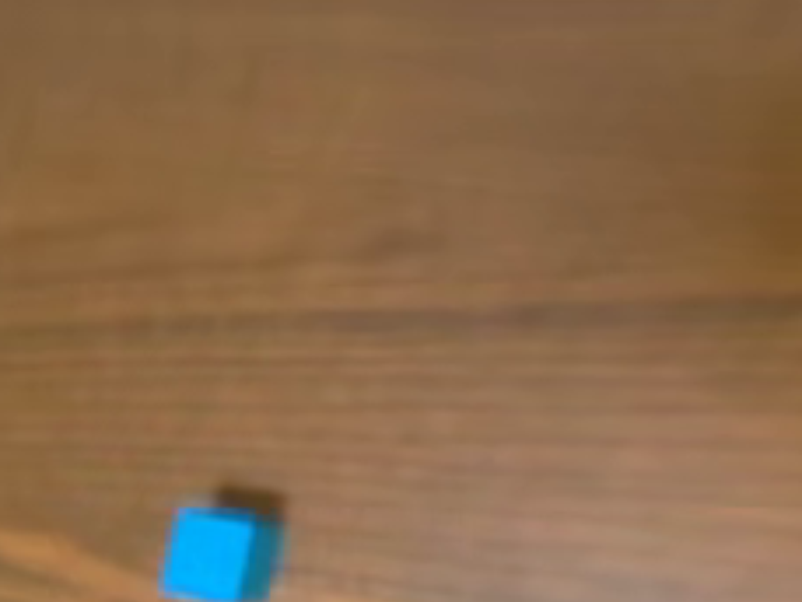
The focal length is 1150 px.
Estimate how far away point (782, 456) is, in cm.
35.2
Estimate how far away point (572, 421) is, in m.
0.369
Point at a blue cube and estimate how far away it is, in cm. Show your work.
Position in the image: (225, 540)
Edge pixels: (171, 547), (274, 567)
Size in pixels = √((274 − 171)² + (567 − 547)²) = 105 px
Actual size ≈ 3.3 cm
Depth = focal length × actual size ÷ size in pixels = 1150 × 3.3 ÷ 105 = 36.1 cm
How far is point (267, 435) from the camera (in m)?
0.389
